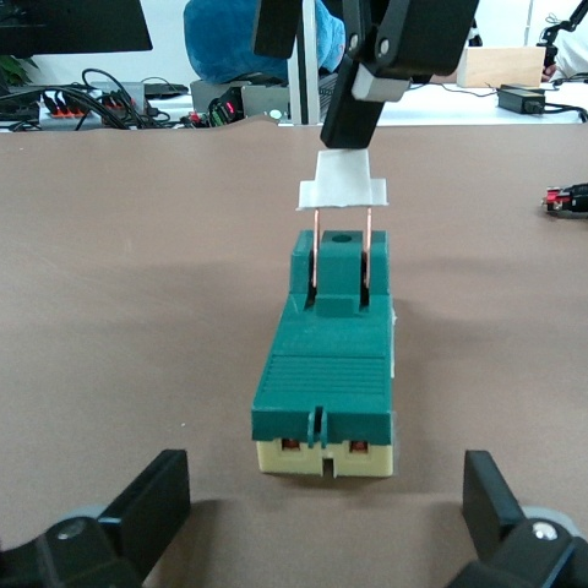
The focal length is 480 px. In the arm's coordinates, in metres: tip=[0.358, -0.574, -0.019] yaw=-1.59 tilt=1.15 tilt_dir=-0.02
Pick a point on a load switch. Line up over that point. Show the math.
Load switch: pixel (324, 368)
Going straight down, the gripper lands at: (325, 478)
Gap right in the picture: about 0.000 m
Gap up in the picture: about 0.015 m
Picture right, in the arm's axes = (cos(yaw), sin(yaw)) = (cos(-1.59), sin(-1.59)) = (-0.019, -1.000)
Picture up, in the arm's axes = (-sin(yaw), cos(yaw)) = (1.000, -0.019)
Move = gap right * picture right + gap up * picture up = 0.000 * (-0.019, -1.000) + 0.015 * (1.000, -0.019) = (0.015, 0.000) m
New position = tip + move = (0.358, -0.574) + (0.015, 0.000) = (0.373, -0.574) m
Distance to move = sqrt(0.015^2 + 0.000^2) = 0.015 m
Lined up before the move (within 0.02 m)? 0.015 < 0.02, so yes
